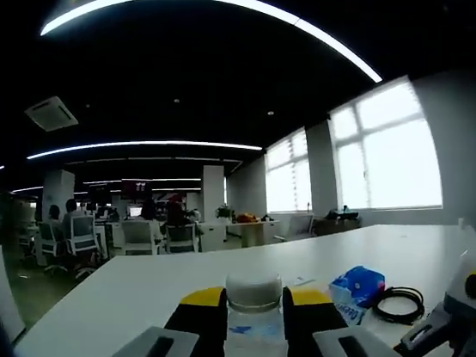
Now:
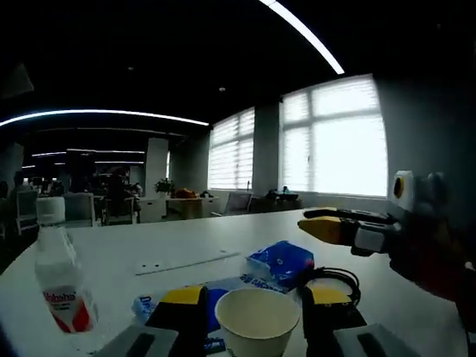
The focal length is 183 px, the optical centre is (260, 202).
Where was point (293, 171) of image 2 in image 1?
[350, 189]
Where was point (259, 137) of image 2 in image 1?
[314, 157]
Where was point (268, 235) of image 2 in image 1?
[338, 258]
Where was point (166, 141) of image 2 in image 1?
[221, 167]
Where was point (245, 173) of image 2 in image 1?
[303, 194]
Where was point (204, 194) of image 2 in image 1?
[264, 218]
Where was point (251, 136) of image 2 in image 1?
[305, 157]
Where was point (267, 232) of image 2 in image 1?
[337, 256]
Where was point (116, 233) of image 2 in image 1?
[187, 262]
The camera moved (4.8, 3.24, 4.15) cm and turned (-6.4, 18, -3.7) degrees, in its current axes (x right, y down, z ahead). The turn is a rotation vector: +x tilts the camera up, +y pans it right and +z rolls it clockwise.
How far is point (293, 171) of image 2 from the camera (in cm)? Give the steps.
Same point in image 1: (350, 189)
Lens distortion: too large to triangulate
Estimated depth ≈ 293.8 cm
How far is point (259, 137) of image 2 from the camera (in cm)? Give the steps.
Same point in image 1: (314, 157)
Lens distortion: small
Without the rotation = (314, 157) rotated by (6.4, -18, 3.7) degrees = (259, 139)
Parallax in y = 139 - 137 = 2 px, too small to triangulate
Estimated depth ≈ 337.6 cm
